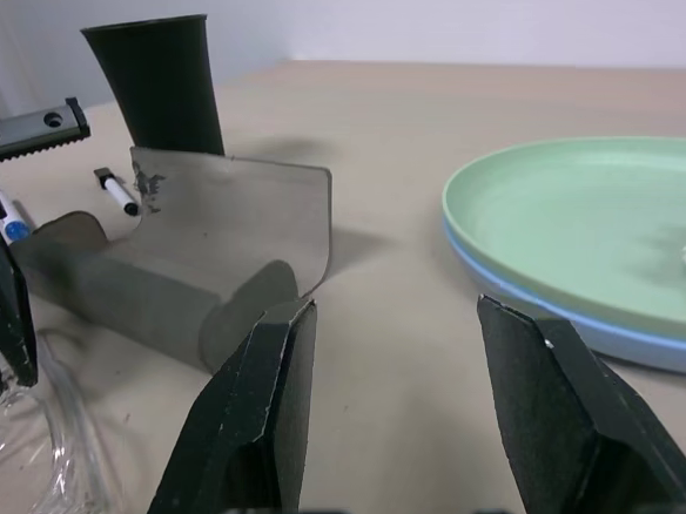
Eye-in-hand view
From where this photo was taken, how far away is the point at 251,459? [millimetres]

62 mm

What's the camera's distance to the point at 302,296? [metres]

0.207 m

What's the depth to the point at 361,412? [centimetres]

15.1 cm

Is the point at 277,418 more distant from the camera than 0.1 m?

no

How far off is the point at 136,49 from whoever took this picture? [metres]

0.276 m

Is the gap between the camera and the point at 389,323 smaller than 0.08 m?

no

